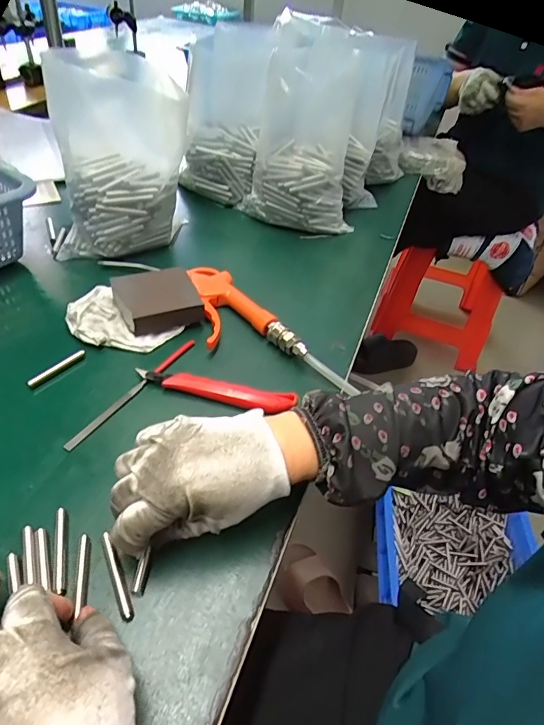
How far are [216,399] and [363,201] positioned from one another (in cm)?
49.9

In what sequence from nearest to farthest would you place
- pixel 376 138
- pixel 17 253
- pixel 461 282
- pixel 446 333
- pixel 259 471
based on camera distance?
pixel 259 471
pixel 17 253
pixel 376 138
pixel 446 333
pixel 461 282

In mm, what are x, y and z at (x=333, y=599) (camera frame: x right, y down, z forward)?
(128, 498, 927)

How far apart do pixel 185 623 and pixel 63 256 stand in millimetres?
462

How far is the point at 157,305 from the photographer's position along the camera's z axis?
1.471 ft

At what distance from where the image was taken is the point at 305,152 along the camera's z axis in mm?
630

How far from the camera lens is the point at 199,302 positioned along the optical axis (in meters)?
0.470

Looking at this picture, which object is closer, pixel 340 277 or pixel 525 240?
pixel 340 277

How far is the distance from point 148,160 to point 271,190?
0.169m

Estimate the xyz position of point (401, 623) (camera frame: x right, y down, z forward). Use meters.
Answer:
(0.124, 0.250, 0.422)

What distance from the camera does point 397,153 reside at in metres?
0.808

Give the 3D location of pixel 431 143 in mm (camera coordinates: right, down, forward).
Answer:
(314, -432, 868)

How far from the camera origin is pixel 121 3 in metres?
1.094

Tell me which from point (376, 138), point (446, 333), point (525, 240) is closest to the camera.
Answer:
point (376, 138)

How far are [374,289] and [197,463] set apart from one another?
43.9cm

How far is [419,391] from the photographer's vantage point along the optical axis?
0.330 meters

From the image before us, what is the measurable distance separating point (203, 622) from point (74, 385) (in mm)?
238

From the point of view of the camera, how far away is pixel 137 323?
44.3 cm

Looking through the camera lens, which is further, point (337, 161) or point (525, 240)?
point (525, 240)

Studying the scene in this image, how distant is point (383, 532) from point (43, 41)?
1314 mm

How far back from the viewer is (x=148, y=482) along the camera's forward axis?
272mm

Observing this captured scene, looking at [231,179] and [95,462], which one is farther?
[231,179]

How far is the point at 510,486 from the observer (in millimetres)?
301
